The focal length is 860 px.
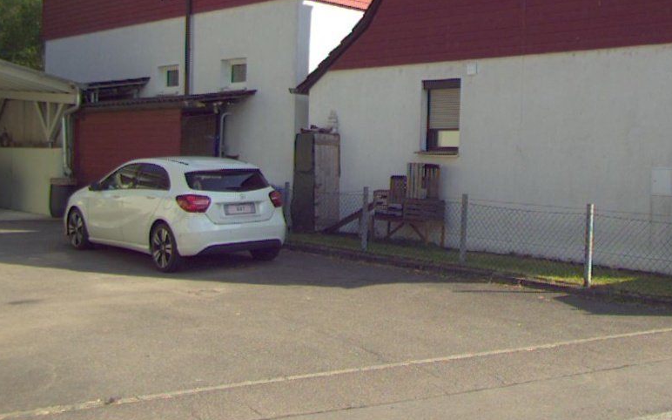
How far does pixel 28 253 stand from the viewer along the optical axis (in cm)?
1457

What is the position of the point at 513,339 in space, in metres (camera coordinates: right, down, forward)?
(1.65, 1.16, 7.95)

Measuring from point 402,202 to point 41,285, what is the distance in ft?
16.7

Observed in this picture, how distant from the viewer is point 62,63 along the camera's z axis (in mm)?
22594

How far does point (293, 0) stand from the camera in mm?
15698

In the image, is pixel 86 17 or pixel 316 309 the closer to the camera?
pixel 316 309

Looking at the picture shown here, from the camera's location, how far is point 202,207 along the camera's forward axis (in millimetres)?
11336

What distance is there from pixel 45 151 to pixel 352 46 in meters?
8.73

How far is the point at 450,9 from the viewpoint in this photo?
41.3ft

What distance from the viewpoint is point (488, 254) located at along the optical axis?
12338 millimetres

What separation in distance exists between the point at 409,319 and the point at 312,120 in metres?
6.90

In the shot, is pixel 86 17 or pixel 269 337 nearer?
pixel 269 337

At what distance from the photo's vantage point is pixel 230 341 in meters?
8.09

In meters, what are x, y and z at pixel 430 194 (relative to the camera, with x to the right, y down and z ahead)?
(1.45, -0.23, 13.03)

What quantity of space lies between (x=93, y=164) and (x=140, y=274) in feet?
22.1

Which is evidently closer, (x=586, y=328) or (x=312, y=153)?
(x=586, y=328)

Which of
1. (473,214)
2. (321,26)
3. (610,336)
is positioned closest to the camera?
(610,336)

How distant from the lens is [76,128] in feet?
62.8

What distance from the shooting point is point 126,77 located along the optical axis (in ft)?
66.1

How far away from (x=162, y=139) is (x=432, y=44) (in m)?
5.98

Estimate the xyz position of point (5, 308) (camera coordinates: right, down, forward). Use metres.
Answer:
(-3.68, 1.04, 9.92)

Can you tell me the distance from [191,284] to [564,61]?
5.75 metres

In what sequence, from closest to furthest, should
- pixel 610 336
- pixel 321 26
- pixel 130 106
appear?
pixel 610 336 < pixel 321 26 < pixel 130 106
